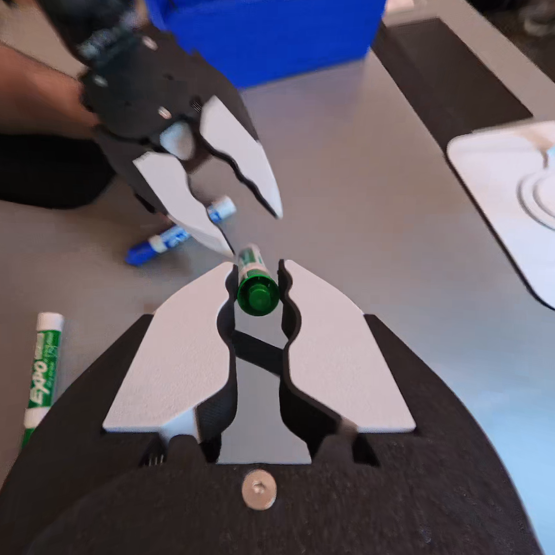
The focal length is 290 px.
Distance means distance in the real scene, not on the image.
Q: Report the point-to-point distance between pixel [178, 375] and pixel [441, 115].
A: Approx. 46.0 cm.
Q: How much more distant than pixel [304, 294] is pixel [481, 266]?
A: Approx. 19.7 cm.
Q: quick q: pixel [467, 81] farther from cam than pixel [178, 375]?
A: Yes.
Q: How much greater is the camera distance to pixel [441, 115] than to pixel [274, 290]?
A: Approx. 27.3 cm.
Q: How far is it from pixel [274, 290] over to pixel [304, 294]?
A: Approx. 2.2 cm.
